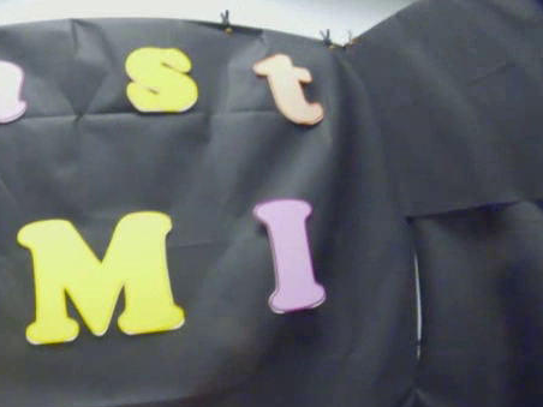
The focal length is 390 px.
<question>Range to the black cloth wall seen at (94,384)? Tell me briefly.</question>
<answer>About 0.690 meters from the camera.</answer>
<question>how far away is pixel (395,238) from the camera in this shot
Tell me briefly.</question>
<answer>Estimated at 1.162 meters.</answer>
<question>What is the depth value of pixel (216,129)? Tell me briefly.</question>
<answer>About 1.038 meters from the camera.</answer>
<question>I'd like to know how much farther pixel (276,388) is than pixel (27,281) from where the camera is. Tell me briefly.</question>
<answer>It's 0.158 meters deeper.</answer>
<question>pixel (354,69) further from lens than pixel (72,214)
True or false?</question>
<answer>True.</answer>
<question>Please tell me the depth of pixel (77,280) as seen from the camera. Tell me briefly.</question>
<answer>Approximately 0.766 meters.</answer>
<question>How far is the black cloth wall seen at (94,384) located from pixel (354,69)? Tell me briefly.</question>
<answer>Around 1.383 meters, point to point.</answer>
